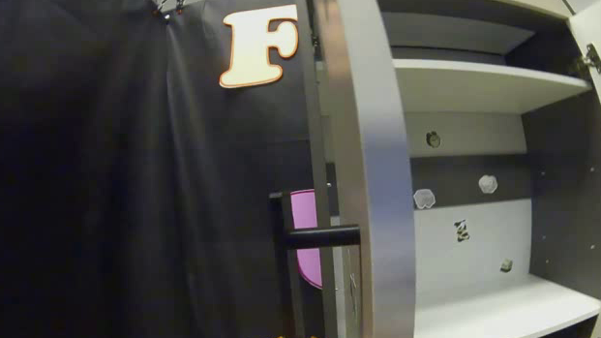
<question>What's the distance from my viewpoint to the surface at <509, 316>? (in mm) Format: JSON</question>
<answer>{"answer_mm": 381}</answer>
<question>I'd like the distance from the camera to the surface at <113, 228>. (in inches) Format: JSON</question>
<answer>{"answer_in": 20.3}</answer>
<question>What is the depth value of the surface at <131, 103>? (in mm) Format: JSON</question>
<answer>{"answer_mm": 629}</answer>
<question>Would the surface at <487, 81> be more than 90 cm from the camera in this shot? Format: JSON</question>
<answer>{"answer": false}</answer>
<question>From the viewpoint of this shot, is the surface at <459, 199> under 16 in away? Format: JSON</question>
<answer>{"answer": false}</answer>
